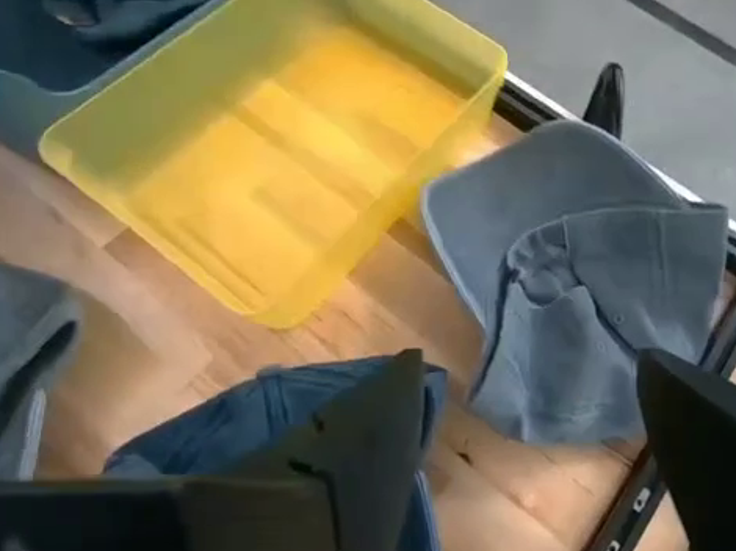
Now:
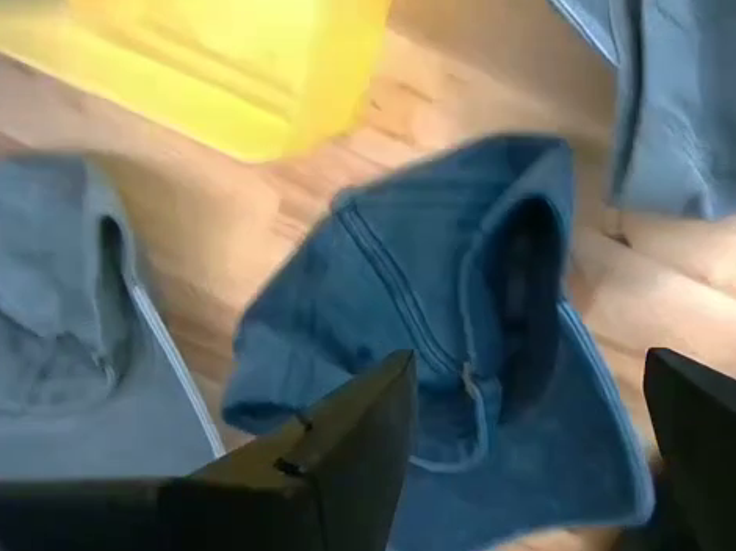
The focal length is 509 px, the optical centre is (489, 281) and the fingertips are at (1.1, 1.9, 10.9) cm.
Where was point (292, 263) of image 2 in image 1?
[197, 411]
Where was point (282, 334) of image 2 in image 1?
[157, 466]
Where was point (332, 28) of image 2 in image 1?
[313, 265]
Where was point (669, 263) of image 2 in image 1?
[496, 484]
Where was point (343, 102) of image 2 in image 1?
[303, 309]
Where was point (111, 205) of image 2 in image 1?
[81, 318]
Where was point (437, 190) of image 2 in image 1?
[350, 378]
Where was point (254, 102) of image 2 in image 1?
[230, 291]
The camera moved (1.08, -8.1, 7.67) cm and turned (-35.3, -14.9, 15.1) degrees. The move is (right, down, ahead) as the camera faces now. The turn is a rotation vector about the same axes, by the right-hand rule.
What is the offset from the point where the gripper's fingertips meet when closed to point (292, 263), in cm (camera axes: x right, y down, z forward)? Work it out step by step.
Match in image 1: (197, 411)
Lens distortion: small
Without the rotation = (197, 411) rotated by (35.3, 14.9, -15.1) degrees = (353, 142)
Disparity in y = 142 - 263 = -121 px
Pixels from centre = 142 - 281 = -139 px
Depth = (focal length * move down - pixels from centre * move ahead) / disparity = (509 * (-8.1) - (-139) * 7.67) / (-121) = (-4122.9 - (-1066.13)) / (-121) = -3056.77 / (-121) = 25.3 cm
Right of the camera = (x - centre x) * depth / focal length = (292 - 489) * 25.3 / 509 = -9.8 cm
Down from the camera = (y - centre y) * depth / focal length = (263 - 281) * 25.3 / 509 = -0.9 cm
From the fingertips = (right, down, depth) - fingertips = (-9.8, -0.9, 25.3) - (1.1, 1.9, 10.9) = (-10.9, -2.8, 14.4) cm
Between the fingers? no
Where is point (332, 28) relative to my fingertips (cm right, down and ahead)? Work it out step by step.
Match in image 1: (313, 265)
Lens distortion: small
Without the rotation = (313, 265) rotated by (35.3, 14.9, -15.1) degrees = (389, -46)
Disparity in y = -46 - 28 = -74 px
Pixels from centre = -46 - 281 = -327 px
Depth = (focal length * move down - pixels from centre * move ahead) / disparity = (509 * (-8.1) - (-327) * 7.67) / (-74) = (-4122.9 - (-2508.09)) / (-74) = -1614.81 / (-74) = 21.8 cm
Right of the camera = (x - centre x) * depth / focal length = (332 - 489) * 21.8 / 509 = -6.7 cm
Down from the camera = (y - centre y) * depth / focal length = (28 - 281) * 21.8 / 509 = -10.8 cm
From the fingertips = (right, down, depth) - fingertips = (-6.7, -10.8, 21.8) - (1.1, 1.9, 10.9) = (-7.8, -12.7, 10.9) cm
Between the fingers? no
